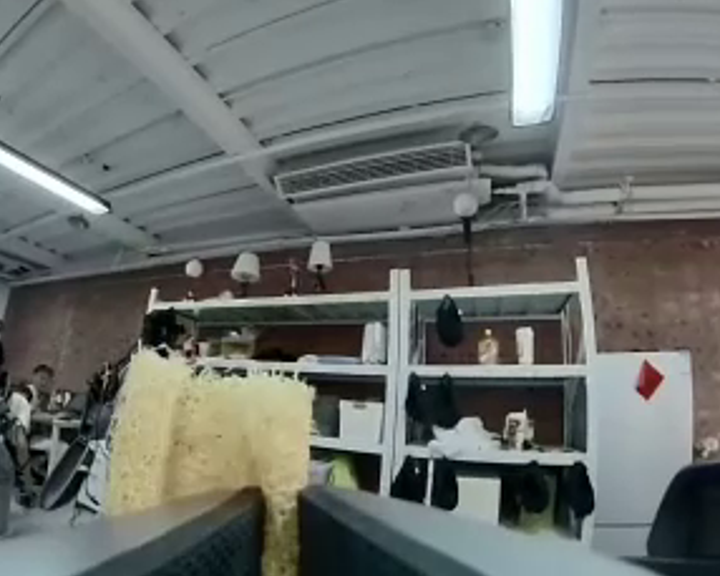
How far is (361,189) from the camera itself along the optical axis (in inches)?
96.16

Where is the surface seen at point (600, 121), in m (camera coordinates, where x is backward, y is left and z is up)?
(-2.078, -1.464, 0.982)

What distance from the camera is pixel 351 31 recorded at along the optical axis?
1.62 meters

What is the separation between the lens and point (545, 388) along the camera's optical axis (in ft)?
7.45

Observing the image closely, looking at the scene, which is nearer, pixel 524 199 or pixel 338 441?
pixel 338 441

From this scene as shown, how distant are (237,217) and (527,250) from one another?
246.4 cm

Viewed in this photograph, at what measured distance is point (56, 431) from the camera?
108.97 inches

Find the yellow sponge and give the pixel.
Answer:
(210,428)

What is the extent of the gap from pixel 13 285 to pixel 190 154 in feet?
16.37

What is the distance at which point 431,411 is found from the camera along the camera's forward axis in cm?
184.5

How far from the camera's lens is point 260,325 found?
2962 millimetres

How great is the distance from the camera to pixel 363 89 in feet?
6.51

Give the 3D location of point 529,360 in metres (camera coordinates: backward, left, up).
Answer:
(-1.867, -0.858, -0.356)

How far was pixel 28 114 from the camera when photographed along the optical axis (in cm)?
184.5

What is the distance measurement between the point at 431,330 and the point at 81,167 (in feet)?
9.89

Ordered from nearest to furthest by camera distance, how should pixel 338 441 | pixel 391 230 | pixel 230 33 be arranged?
pixel 230 33
pixel 338 441
pixel 391 230

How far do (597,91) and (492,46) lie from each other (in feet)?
2.22

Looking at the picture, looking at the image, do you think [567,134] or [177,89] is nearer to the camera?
[177,89]
